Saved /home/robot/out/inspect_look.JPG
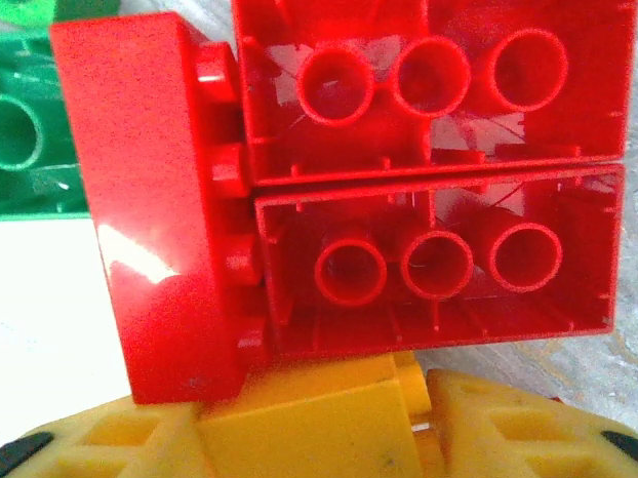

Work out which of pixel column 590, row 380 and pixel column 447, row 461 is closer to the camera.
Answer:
pixel column 447, row 461
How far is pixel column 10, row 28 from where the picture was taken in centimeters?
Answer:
8.7
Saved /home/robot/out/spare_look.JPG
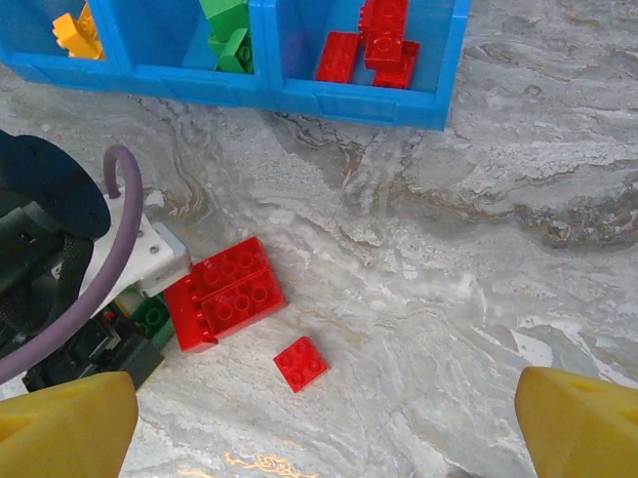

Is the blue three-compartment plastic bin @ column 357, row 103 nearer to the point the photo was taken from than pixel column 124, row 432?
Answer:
No
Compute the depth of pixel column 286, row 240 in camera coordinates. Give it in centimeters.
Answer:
36.3
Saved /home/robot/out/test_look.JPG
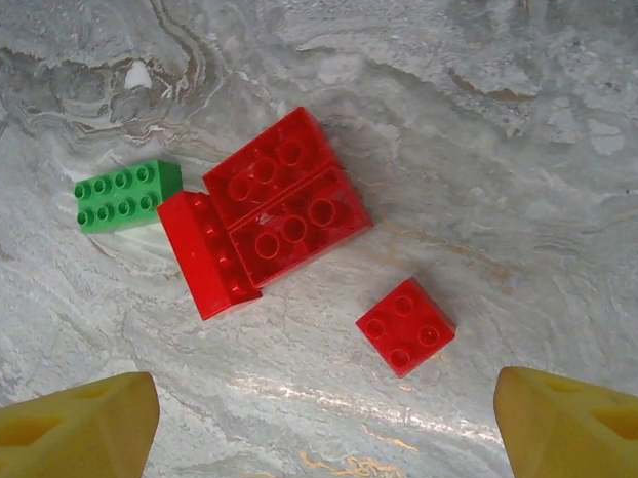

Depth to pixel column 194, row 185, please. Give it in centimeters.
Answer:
23.6
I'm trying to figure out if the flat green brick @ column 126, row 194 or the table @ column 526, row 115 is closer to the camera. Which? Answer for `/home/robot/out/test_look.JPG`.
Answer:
table
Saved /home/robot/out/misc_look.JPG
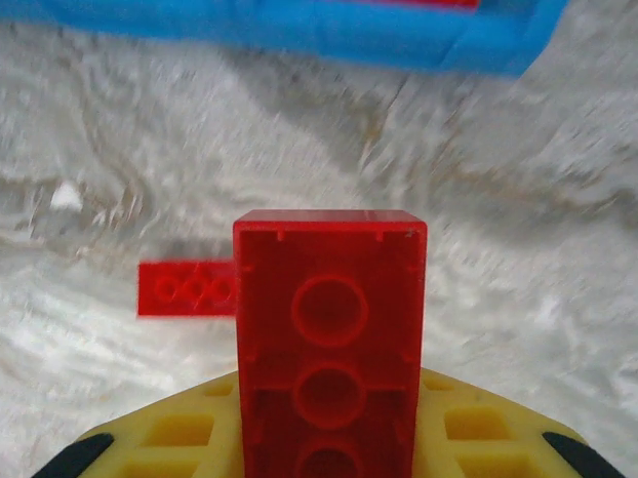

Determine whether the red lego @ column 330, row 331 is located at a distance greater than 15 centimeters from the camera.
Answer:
No
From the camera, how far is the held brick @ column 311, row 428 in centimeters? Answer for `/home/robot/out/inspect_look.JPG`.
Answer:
7.3
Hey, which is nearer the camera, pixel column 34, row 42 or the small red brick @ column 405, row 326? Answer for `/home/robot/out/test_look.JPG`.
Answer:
small red brick @ column 405, row 326
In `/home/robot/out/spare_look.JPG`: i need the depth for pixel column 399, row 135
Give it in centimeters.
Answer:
37.5
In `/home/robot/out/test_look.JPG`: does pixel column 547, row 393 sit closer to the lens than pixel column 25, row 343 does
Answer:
Yes
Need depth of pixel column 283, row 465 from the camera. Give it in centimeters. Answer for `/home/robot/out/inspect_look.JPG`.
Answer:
7.5
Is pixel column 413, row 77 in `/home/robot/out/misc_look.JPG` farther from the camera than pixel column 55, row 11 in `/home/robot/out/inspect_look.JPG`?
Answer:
Yes
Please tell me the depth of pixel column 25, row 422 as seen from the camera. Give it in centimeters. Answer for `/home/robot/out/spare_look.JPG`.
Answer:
7.0
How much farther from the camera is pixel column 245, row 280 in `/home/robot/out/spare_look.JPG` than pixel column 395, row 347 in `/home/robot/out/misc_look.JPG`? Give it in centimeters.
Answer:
26.7
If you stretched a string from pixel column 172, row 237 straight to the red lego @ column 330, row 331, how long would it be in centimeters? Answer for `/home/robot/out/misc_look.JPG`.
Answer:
20.5
